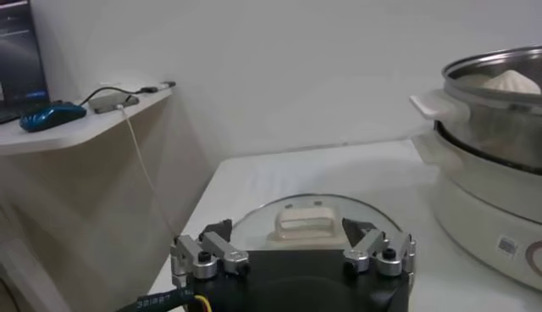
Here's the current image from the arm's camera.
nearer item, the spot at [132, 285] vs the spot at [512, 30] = The spot at [512, 30]
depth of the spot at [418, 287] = 33.0 centimeters
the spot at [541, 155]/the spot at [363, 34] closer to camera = The spot at [541, 155]
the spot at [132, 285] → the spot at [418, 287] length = 104.0 centimeters
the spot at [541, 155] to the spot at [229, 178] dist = 54.0 centimeters
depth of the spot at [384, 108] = 68.1 centimeters
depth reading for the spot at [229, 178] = 66.4 centimeters
